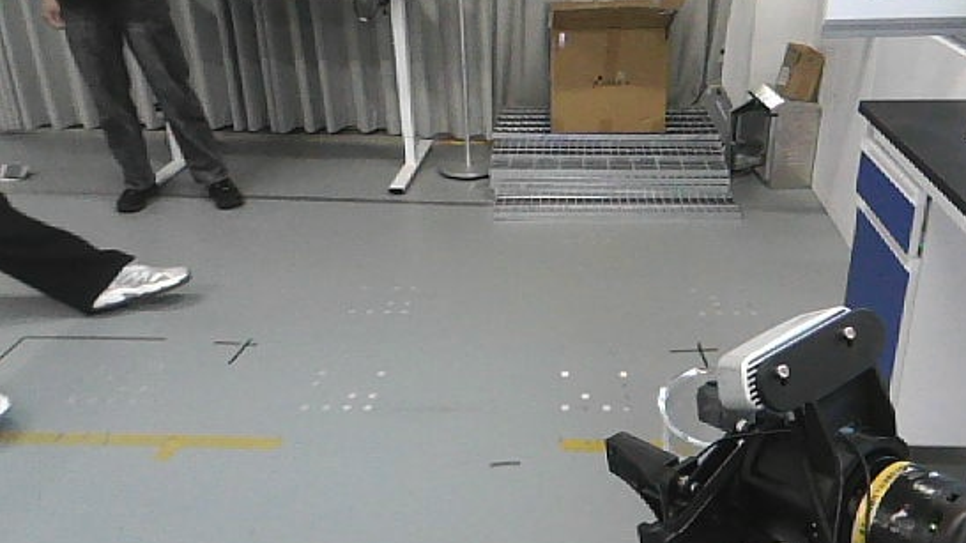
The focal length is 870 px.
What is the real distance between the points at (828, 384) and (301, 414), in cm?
206.5
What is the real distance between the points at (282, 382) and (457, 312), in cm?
60.4
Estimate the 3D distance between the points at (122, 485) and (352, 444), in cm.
52.5
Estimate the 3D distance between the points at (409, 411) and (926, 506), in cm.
197.6
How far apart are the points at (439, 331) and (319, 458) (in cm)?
65.6
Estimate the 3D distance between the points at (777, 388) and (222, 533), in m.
1.825
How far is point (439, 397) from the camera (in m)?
2.263
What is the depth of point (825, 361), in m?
0.379
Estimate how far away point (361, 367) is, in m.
2.436
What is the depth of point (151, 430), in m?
2.202
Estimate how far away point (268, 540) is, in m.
1.828
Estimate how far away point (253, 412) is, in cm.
227.5
